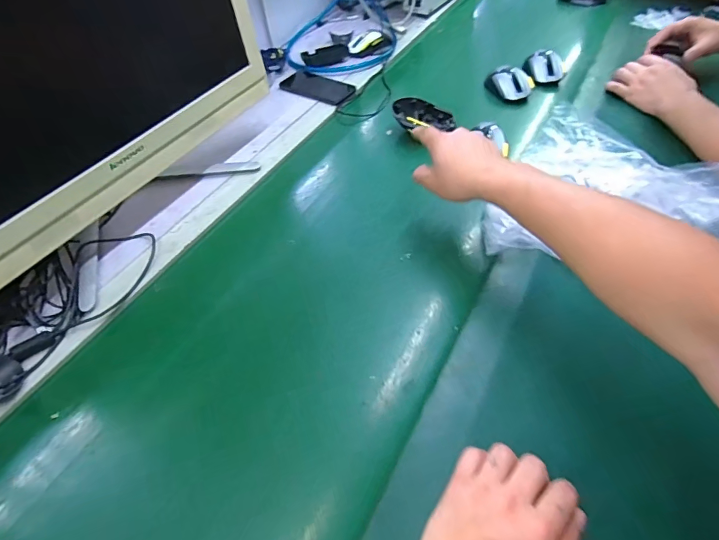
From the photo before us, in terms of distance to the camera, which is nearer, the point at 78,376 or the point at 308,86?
the point at 78,376

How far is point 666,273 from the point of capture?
293mm

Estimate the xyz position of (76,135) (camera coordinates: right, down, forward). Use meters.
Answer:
(-0.412, -0.196, 0.563)

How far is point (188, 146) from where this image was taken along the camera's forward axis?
612 millimetres

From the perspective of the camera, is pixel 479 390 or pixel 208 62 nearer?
pixel 479 390

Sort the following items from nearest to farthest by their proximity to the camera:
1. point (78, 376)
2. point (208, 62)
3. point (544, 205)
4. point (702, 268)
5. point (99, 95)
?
point (702, 268)
point (544, 205)
point (78, 376)
point (99, 95)
point (208, 62)

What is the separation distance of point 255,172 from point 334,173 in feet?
0.446

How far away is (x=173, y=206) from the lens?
622 mm

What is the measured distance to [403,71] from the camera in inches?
38.43

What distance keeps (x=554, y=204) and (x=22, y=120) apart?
648mm

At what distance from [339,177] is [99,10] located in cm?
44.4

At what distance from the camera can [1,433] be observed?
0.425 metres

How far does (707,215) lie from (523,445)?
1.231 feet

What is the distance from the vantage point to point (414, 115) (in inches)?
27.84

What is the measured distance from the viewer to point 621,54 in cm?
84.6

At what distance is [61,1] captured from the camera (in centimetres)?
54.8

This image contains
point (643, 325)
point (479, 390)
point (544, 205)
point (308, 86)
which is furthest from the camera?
point (308, 86)

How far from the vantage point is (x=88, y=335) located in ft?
1.623

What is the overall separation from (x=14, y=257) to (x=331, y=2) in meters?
0.892

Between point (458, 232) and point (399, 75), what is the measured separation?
60.0cm

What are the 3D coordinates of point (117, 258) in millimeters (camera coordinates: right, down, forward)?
(-345, -17, 552)

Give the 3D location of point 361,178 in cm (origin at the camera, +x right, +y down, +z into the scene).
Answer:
(0.4, -15.0, 63.4)

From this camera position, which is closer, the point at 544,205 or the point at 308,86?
the point at 544,205
